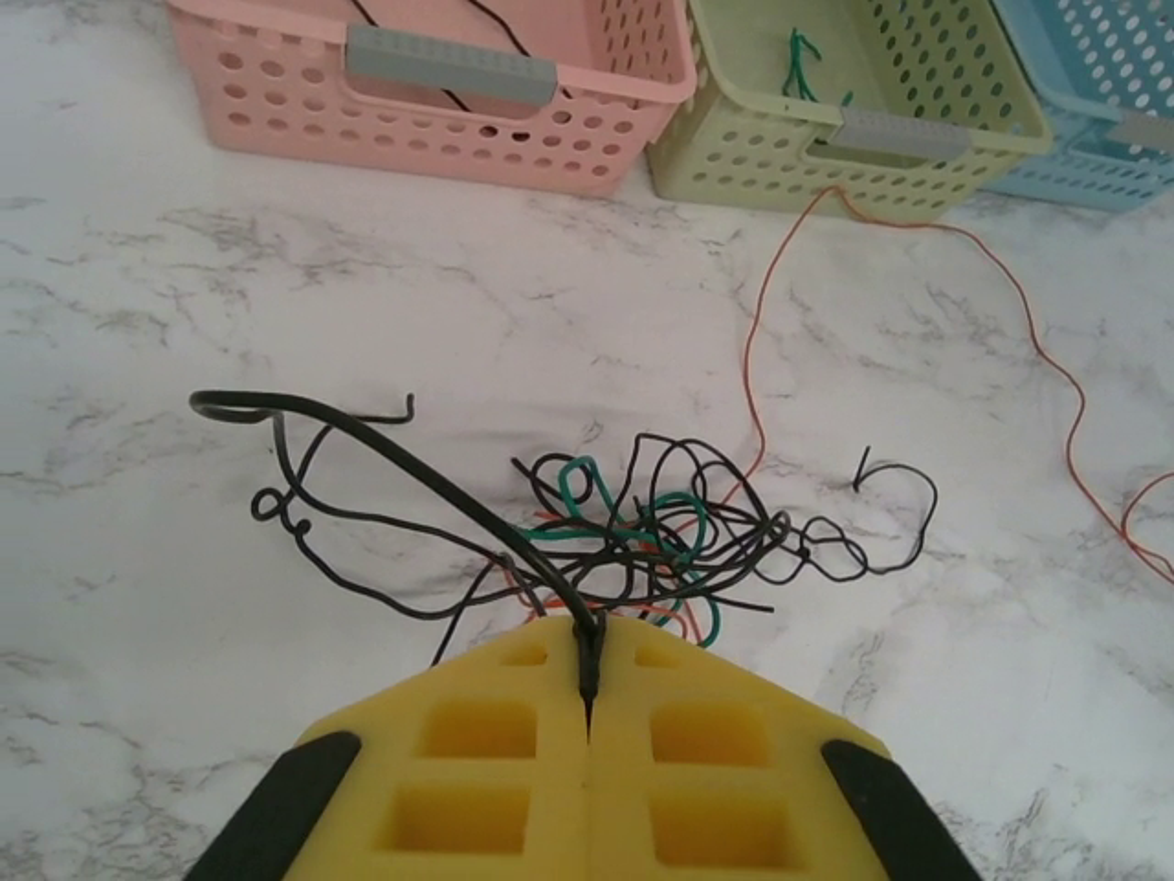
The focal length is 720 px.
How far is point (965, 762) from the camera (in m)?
0.319
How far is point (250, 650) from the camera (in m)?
0.249
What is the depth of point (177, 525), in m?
0.256
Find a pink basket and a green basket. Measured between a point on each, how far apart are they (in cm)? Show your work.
Pink basket: at (279, 87), depth ≈ 28.0 cm
Green basket: at (907, 101), depth ≈ 46.1 cm
Gap in the image plane ≈ 34.0 cm
Depth gap = 46.1 - 28.0 = 18.1 cm
Total distance = sqrt(gap in the image plane^2 + depth gap^2) = sqrt(34.0^2 + 18.1^2) = 38.5 cm
